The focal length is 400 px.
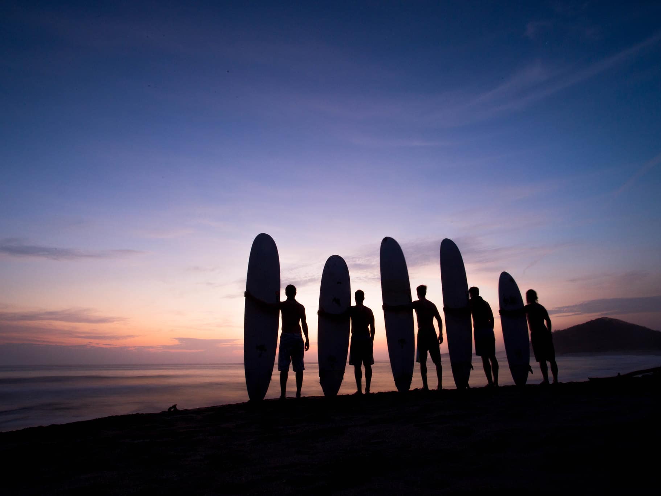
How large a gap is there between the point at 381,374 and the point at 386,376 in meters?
2.70

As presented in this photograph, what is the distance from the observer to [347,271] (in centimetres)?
757

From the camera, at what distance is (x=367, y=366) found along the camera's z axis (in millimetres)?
6259

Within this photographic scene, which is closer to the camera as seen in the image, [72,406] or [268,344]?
[268,344]

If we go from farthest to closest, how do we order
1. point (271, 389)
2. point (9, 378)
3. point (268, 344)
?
point (9, 378), point (271, 389), point (268, 344)

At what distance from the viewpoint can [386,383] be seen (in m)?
14.9

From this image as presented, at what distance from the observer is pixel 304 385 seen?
1591cm

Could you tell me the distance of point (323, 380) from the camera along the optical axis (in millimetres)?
7004

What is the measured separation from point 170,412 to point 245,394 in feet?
27.6

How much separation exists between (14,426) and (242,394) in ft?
20.7

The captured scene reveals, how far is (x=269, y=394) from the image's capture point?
1283cm

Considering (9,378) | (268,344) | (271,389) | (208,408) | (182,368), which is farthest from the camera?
(182,368)

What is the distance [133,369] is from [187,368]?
6.29m

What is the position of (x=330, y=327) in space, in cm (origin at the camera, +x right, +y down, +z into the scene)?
(1, 143, 723)

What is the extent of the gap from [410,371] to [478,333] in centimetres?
142

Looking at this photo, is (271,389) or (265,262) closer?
(265,262)

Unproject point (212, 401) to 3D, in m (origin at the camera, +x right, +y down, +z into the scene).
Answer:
(-3.26, 4.25, 11.22)

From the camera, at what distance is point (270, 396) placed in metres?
12.1

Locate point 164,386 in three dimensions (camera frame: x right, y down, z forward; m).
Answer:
(-6.85, 5.75, 16.81)

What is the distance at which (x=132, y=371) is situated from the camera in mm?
39584

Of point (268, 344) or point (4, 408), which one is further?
point (4, 408)

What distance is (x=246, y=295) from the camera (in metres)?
6.60

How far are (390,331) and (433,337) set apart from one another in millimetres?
1212
